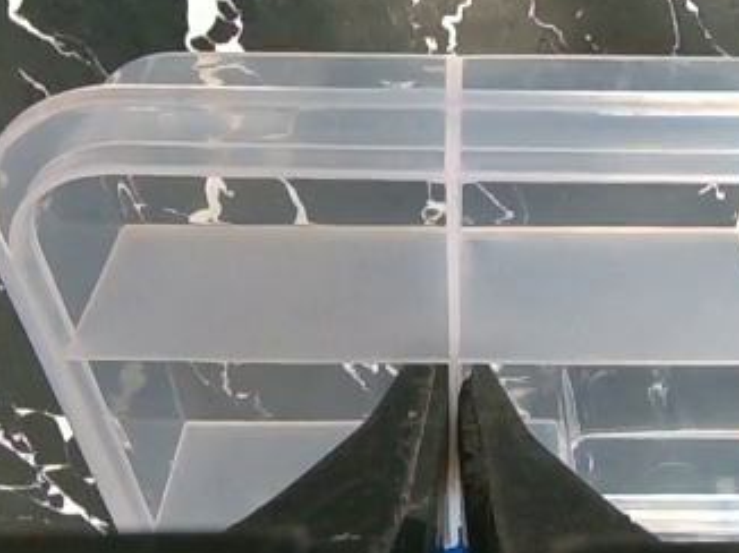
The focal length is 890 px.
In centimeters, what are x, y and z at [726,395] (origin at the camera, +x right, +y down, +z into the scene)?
(9.1, 3.0, 21.9)

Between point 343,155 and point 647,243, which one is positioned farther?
point 647,243

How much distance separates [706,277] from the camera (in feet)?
0.456

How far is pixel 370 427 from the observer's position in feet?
0.341

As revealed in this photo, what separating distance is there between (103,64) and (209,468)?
11.9cm

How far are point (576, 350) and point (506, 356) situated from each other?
0.011 metres

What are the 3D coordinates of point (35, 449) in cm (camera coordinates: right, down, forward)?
(-11.2, 5.8, 31.5)

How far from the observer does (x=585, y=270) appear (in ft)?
0.463

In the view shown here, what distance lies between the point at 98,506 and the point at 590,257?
0.246 meters

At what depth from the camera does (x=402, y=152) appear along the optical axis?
10.6 centimetres

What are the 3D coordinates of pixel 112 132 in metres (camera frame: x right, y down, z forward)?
(-0.031, -0.018, 0.112)

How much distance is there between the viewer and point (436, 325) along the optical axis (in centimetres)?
13.5

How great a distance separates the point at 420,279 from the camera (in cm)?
14.0

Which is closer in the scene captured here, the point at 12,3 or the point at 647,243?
the point at 647,243

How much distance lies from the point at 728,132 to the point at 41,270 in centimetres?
9.3

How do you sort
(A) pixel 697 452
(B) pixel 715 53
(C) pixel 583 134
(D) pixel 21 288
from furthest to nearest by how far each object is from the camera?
(B) pixel 715 53
(A) pixel 697 452
(D) pixel 21 288
(C) pixel 583 134

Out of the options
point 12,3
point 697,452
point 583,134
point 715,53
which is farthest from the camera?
point 715,53

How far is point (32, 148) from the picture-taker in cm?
11.5

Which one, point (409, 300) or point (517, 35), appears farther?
point (517, 35)

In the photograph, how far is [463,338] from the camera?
133 millimetres

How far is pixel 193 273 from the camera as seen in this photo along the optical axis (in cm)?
14.4

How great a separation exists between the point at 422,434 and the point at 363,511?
0.075 feet
